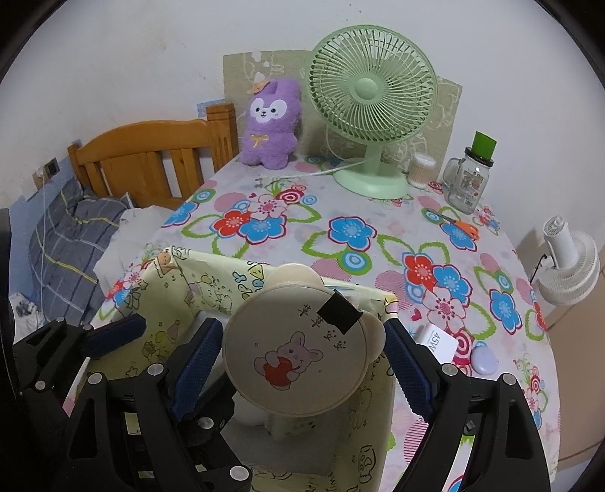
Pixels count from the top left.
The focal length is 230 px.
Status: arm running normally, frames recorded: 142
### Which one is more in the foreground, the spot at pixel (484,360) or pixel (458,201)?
Between the spot at pixel (484,360) and pixel (458,201), the lens is nearest to the spot at pixel (484,360).

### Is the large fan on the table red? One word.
No

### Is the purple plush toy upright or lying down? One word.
Upright

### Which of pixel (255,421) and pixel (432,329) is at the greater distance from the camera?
Comparing how far pixel (255,421) and pixel (432,329) are from the camera, the farther is pixel (432,329).

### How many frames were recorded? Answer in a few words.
142 frames

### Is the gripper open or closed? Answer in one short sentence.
The gripper is open around a round object with a bunny picture.

